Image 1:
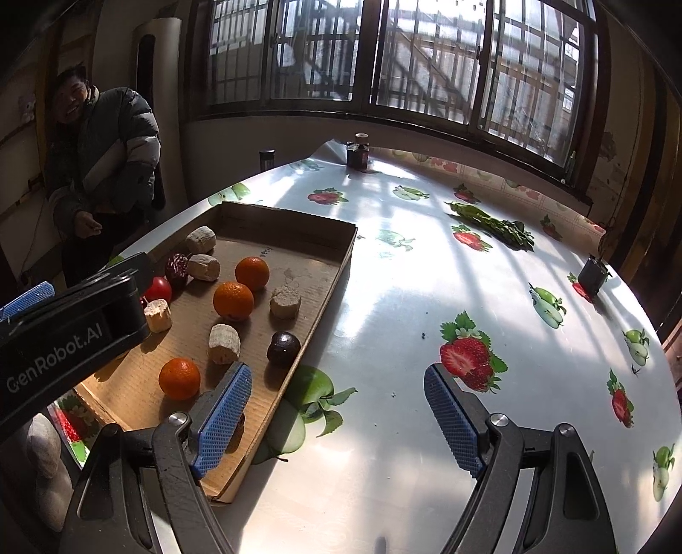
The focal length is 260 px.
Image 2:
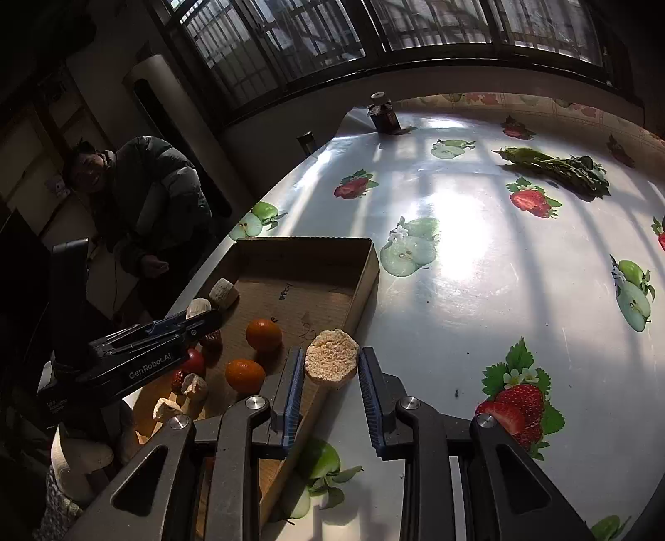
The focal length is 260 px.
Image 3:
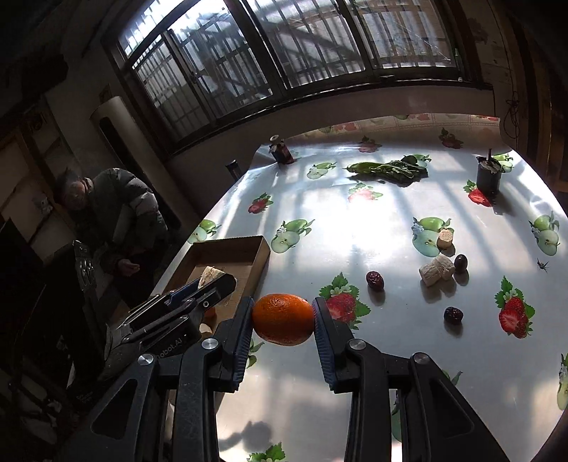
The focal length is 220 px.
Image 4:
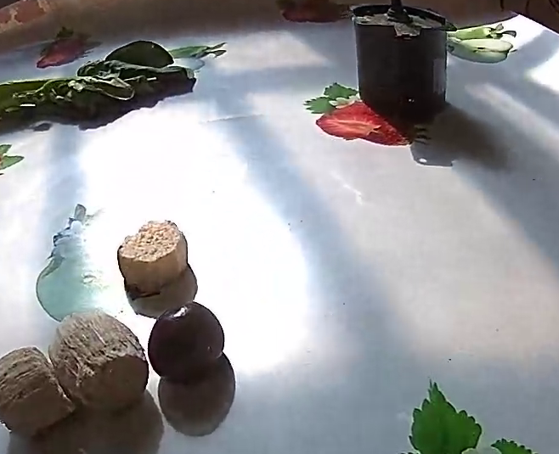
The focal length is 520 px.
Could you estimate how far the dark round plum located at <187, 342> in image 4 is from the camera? About 15.8 cm.
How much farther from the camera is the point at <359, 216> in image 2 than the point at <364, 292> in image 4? 12.8 cm.
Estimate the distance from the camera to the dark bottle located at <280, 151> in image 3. About 68.0 cm.
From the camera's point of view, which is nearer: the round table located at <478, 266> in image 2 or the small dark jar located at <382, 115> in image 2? The round table.
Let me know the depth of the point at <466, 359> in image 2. About 16.6 cm.
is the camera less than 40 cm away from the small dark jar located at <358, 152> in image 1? Nope.
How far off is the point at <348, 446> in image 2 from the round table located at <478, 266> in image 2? About 19.0 cm.
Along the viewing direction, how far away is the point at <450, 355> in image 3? About 16.9 cm.
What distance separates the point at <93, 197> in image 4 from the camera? About 26.3 cm.
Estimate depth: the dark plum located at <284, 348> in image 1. About 18.1 cm.
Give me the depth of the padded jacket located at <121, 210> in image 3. About 91.2 cm.
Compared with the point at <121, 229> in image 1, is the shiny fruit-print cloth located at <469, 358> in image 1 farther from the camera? Nope.
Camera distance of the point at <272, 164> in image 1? About 109.3 cm.
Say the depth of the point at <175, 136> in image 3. About 181.0 cm.
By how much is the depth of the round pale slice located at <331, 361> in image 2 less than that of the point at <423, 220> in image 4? 10.8 cm.
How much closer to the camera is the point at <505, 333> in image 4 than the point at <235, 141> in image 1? 122.7 cm.
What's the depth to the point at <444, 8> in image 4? About 50.9 cm.
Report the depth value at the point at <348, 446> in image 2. About 15.9 cm.
